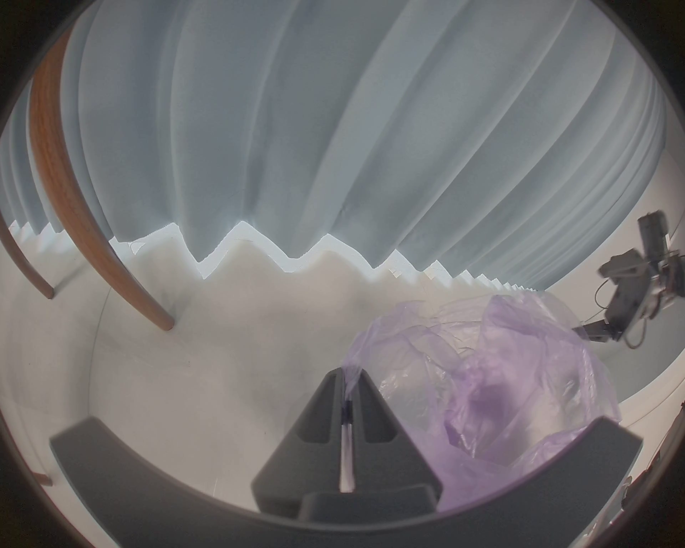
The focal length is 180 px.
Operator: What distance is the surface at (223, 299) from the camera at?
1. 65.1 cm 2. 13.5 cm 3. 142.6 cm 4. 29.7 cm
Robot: 4
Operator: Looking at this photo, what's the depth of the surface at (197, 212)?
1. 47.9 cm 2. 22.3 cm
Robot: 2
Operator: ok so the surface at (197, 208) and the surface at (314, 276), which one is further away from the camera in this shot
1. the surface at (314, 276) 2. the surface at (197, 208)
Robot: 1
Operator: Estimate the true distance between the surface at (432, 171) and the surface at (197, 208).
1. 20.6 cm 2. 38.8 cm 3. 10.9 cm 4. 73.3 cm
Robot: 2
